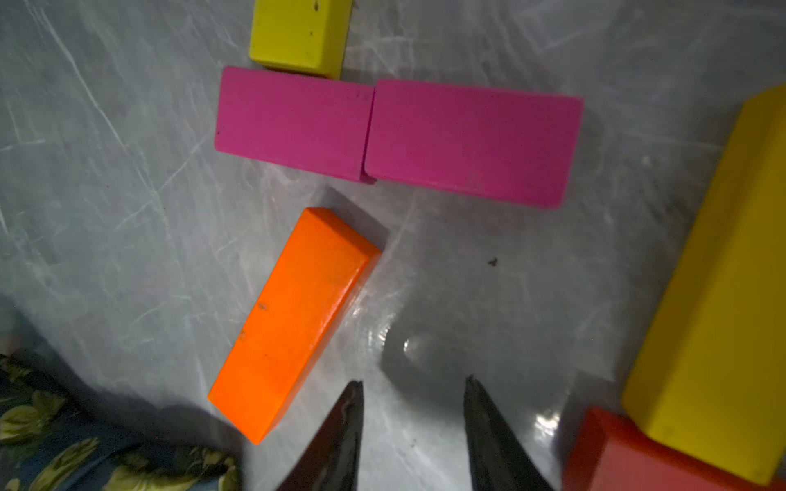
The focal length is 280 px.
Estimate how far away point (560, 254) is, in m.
0.091
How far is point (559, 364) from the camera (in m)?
0.094
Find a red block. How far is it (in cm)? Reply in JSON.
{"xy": [604, 455], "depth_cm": 7.9}
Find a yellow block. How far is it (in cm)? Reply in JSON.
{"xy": [715, 298], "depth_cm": 7.0}
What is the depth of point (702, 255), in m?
0.075
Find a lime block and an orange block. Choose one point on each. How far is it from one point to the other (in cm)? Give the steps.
Lime block: pixel (299, 35), depth ~ 9.2 cm
Orange block: pixel (293, 323), depth ~ 10.0 cm
Difference across the image ~ 9.2 cm
Depth difference = 10.0 - 9.2 = 0.8 cm
Straight-line distance = sqrt(difference across the image**2 + depth difference**2) = sqrt(9.2**2 + 0.8**2) = 9.2 cm
